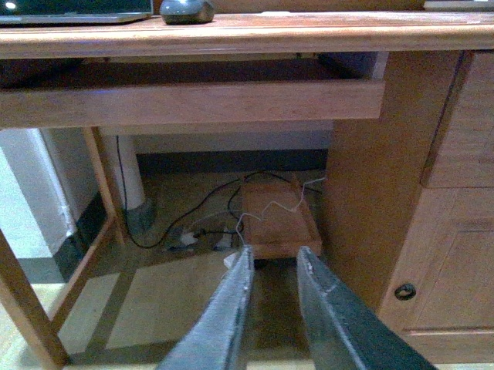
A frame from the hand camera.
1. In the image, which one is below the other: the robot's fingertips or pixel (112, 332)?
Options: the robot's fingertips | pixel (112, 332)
pixel (112, 332)
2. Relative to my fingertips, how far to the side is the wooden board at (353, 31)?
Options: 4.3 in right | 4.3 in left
4.3 in right
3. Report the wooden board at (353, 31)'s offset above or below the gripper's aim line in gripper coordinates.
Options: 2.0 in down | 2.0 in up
2.0 in up
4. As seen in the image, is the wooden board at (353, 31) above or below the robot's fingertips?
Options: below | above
above
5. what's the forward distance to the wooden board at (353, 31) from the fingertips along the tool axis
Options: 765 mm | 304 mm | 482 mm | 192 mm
304 mm
